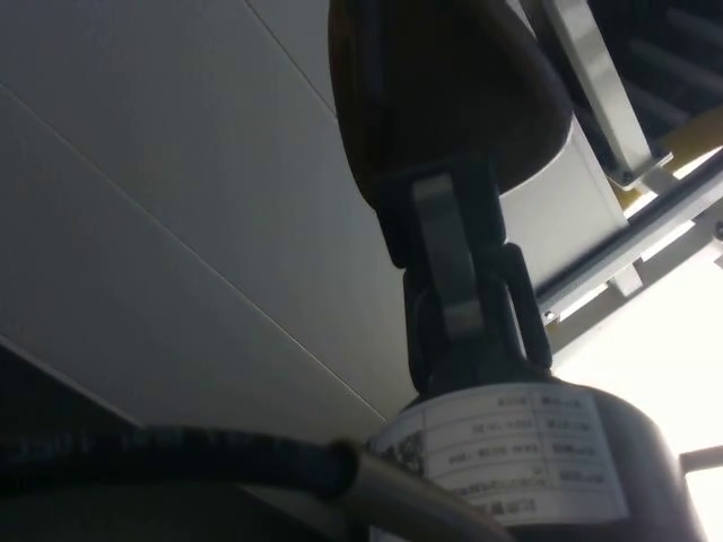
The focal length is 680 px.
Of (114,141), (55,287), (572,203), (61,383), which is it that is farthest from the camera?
(572,203)

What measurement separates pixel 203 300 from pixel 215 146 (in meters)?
0.380

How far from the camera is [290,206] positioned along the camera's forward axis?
4.968 feet

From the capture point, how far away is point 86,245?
1.411 m

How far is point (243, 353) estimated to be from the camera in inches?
67.51

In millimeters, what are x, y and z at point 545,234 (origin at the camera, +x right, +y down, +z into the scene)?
(462, -124, 1755)

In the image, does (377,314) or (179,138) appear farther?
(377,314)

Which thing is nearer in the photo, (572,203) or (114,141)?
(114,141)

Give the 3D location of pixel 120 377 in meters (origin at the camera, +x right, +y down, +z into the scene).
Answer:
(-0.573, 0.223, 1.628)

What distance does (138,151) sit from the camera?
1339 millimetres

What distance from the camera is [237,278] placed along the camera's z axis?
157.9 centimetres

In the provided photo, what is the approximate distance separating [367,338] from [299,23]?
835 mm

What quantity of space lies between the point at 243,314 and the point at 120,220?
37.5 cm

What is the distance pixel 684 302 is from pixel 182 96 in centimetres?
157.7

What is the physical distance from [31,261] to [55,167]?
0.698 feet

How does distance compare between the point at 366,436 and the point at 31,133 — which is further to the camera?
the point at 366,436

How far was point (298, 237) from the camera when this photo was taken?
156.9 centimetres

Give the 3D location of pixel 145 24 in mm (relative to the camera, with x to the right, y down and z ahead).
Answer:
(-384, -456, 1220)

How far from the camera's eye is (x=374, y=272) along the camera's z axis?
1.695m

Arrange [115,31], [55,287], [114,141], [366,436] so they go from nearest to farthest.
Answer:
[115,31]
[114,141]
[55,287]
[366,436]

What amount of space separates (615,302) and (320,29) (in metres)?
1.266

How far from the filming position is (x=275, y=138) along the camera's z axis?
1.415 meters

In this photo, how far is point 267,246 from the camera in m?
1.555
